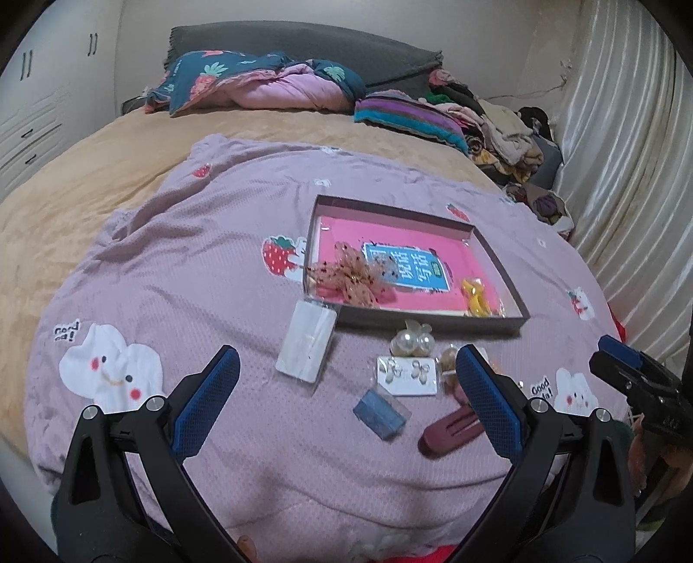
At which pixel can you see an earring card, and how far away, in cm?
(407, 376), 25.3 cm

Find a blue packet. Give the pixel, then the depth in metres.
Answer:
[380,414], 0.200 metres

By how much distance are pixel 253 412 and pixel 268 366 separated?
48 millimetres

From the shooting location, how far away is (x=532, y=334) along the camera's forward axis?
33.6 cm

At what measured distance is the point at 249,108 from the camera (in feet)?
3.431

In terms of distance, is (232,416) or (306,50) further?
(306,50)

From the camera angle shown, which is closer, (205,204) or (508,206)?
(205,204)

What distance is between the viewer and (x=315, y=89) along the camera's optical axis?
1.070 meters

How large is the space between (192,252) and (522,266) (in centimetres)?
59.6

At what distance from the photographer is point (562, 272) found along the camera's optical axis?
1.622 ft

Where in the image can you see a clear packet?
(309, 340)

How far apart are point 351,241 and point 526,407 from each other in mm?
358

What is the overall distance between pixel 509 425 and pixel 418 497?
0.618 feet

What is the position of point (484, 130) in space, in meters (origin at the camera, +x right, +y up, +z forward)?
(0.959, 1.017, 1.478)

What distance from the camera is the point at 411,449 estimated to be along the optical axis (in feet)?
0.664

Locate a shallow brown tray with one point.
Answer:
[485, 244]

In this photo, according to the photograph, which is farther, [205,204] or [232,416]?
[205,204]

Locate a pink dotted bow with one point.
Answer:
[351,277]

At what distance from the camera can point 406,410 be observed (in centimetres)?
20.5

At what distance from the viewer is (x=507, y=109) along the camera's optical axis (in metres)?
1.561

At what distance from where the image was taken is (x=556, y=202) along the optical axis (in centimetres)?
133.3

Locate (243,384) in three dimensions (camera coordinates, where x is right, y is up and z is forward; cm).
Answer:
(-9.3, -9.8, 21.6)

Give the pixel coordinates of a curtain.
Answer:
(628, 151)
